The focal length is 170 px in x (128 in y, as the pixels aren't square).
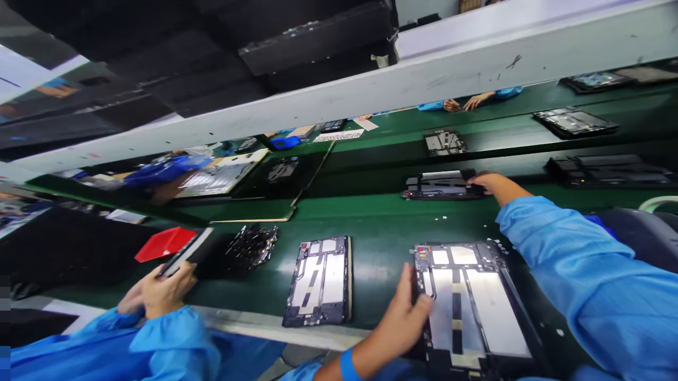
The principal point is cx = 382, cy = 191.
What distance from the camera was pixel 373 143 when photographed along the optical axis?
89.9 centimetres

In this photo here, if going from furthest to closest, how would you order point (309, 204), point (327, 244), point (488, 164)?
point (309, 204) > point (488, 164) > point (327, 244)

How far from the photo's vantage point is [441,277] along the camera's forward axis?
1.065 ft

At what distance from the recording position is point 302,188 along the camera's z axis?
74.0cm

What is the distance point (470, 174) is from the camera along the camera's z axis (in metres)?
0.582

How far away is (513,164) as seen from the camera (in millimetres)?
571

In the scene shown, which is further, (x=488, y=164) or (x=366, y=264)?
(x=488, y=164)

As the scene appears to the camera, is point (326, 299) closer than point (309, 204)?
Yes

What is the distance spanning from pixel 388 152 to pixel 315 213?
0.470m

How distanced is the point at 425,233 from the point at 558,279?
0.293 m

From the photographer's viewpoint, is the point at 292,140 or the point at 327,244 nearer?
the point at 327,244

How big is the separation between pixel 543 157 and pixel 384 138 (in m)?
0.678

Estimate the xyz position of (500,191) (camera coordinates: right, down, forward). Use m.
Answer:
(0.264, 0.001, 0.377)

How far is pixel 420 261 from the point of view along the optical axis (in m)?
0.350

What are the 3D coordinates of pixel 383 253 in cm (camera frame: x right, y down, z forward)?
(0.1, 23.3, 47.5)

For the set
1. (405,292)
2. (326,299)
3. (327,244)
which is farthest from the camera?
(327,244)

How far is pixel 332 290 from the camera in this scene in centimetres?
41.1

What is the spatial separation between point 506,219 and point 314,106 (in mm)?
401

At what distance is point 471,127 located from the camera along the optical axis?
0.842 m

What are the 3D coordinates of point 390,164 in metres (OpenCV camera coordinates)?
(0.031, -0.140, 0.698)

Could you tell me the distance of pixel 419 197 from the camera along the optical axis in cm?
55.8

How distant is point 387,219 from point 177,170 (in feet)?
5.498

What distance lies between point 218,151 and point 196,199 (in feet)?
2.407
